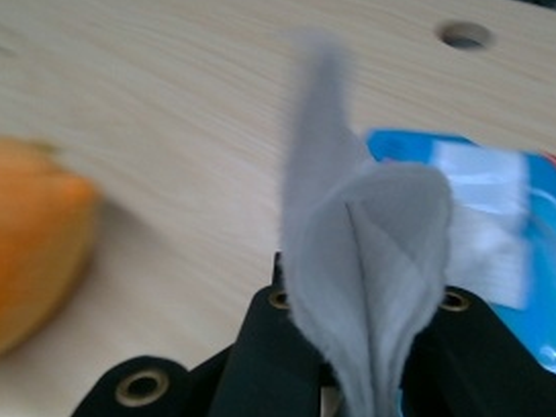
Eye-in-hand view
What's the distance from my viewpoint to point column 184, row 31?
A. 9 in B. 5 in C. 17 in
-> C
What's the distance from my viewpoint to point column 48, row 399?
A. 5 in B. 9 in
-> B
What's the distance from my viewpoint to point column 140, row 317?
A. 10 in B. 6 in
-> A
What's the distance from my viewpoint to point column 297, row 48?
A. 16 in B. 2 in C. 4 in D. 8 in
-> A
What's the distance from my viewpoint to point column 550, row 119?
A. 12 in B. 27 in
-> A
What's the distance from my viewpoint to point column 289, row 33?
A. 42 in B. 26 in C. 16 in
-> C
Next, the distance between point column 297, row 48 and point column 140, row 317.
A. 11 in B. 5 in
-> A
